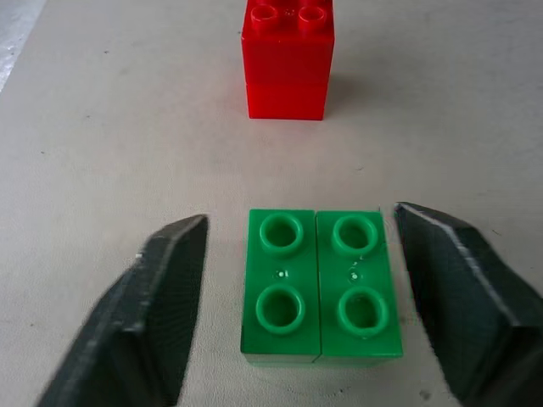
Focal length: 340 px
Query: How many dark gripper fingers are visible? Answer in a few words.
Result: Two gripper fingers
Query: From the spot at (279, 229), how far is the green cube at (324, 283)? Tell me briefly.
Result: Estimated: 0.019 meters.
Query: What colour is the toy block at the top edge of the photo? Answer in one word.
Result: Red
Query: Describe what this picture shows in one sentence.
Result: Two dark gripper fingers are on either side of green toy building blocks on a pale grey surface, with red toy blocks further back.
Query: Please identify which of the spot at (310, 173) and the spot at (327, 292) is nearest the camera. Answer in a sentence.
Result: It's the spot at (327, 292).
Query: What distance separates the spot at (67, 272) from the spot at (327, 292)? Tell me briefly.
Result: Looks like 0.093 meters.
